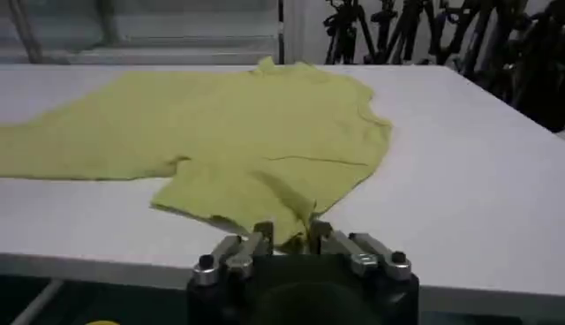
T-shirt position in the image: (239, 133)
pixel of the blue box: Not in frame.
the spot at pixel (405, 23) z distance from camera (m): 1.13
